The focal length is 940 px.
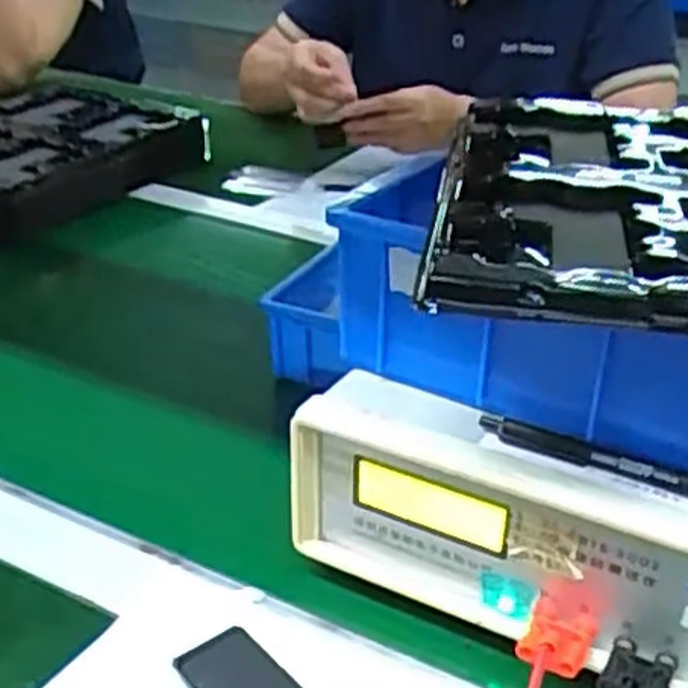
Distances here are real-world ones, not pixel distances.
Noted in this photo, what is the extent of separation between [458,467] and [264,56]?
105.0 cm

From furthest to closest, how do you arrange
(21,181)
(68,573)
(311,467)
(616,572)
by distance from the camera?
1. (21,181)
2. (68,573)
3. (311,467)
4. (616,572)

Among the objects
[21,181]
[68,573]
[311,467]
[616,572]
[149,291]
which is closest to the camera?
[616,572]

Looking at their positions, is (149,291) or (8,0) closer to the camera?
(149,291)

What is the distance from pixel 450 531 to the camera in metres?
0.455

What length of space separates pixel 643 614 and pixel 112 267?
0.581 metres

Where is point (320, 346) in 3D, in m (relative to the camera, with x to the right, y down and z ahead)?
(-0.016, 0.002, 0.653)

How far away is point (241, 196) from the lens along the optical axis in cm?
108.4

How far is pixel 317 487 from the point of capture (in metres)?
0.482

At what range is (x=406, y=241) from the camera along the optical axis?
45.5cm

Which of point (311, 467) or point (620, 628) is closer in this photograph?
point (620, 628)

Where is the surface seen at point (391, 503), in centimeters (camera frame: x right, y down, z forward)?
(2.4, 8.0, 46.6)

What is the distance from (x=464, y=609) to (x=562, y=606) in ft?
0.173

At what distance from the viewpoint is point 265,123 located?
52.55 inches

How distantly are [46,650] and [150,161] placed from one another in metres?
0.726

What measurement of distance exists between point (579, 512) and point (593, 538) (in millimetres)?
15

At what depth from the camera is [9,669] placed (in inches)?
17.45

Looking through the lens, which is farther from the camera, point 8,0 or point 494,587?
point 8,0

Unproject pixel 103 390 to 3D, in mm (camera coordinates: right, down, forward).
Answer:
(-175, 34, 690)

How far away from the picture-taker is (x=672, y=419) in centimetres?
41.4

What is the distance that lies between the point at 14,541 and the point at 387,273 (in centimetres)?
27.9

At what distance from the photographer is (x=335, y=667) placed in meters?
0.465

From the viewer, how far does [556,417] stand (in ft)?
1.516
